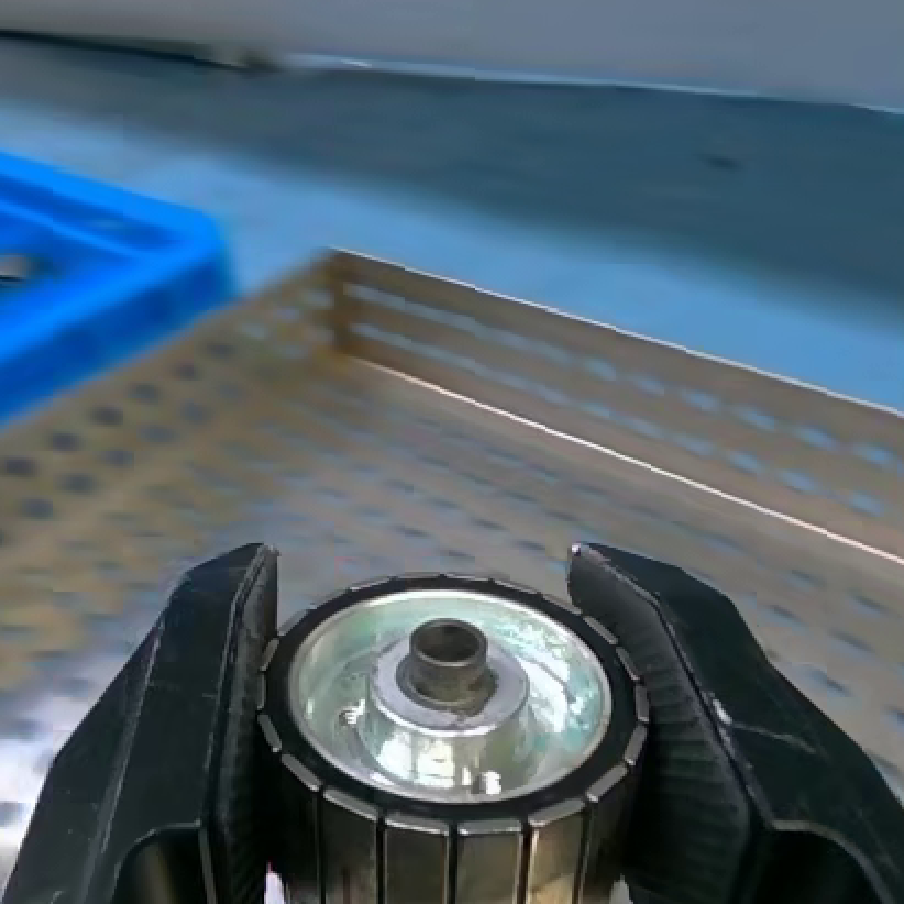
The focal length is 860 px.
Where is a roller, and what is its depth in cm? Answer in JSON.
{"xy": [438, 806], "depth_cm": 6.6}
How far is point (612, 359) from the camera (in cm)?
24.0
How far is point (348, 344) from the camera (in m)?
0.305
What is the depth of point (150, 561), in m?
0.231
